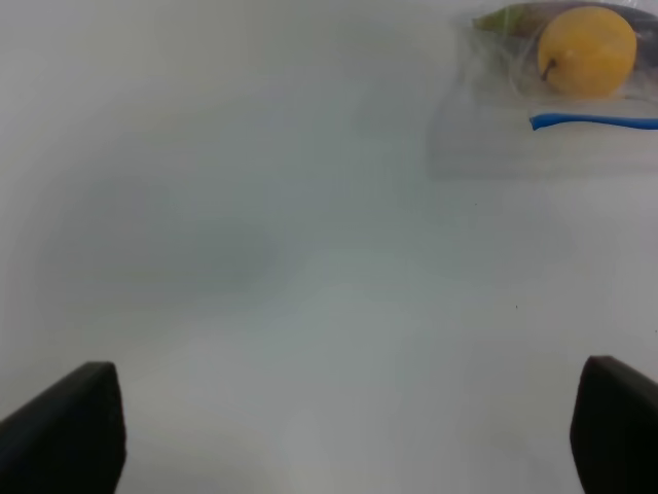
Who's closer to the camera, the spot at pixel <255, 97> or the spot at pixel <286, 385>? The spot at pixel <286, 385>
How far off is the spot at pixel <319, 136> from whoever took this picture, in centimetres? 47.2 cm
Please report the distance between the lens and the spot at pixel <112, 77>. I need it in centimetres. 47.9 cm
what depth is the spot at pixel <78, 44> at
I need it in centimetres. 49.5 cm
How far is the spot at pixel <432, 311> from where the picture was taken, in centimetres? 39.6 cm
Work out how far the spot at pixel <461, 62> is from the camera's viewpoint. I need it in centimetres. 54.3 cm
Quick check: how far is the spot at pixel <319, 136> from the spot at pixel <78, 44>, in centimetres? 20.5 cm
